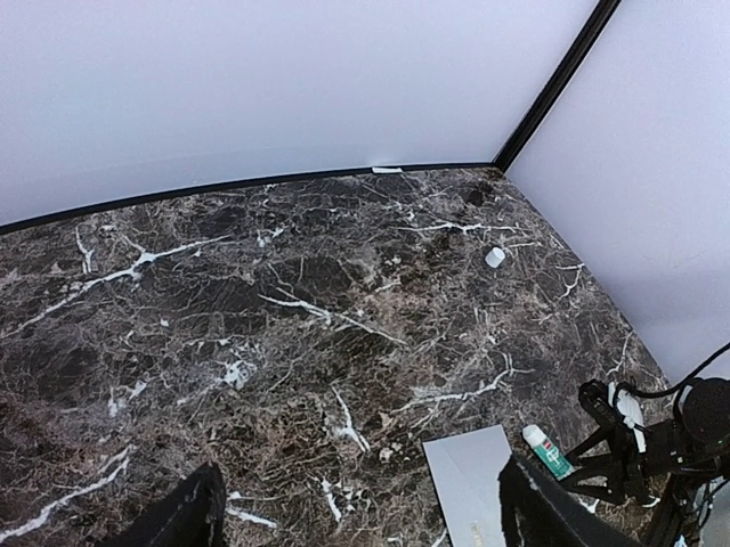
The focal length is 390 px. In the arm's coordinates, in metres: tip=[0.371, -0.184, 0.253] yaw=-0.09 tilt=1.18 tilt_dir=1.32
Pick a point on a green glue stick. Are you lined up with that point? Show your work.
Green glue stick: at (549, 452)
Spot straight below the gripper: (255, 532)
Offset right in the picture ≈ 0.311 m
Offset up in the picture ≈ 0.079 m
Picture right, in the arm's axes = (cos(yaw), sin(yaw)) = (cos(-0.09), sin(-0.09)) = (0.996, -0.090)
Picture up, in the arm's axes = (-sin(yaw), cos(yaw)) = (0.090, 0.996)
Move = offset right × picture right + offset up × picture up = 0.311 × (0.996, -0.090) + 0.079 × (0.090, 0.996) = (0.317, 0.051) m
New position = tip + move = (0.371, -0.184) + (0.317, 0.051) = (0.688, -0.133) m
Length of the move = √(0.317² + 0.051²) = 0.321 m
Lined up (within 0.02 m)? 0.321 ≥ 0.02, so no
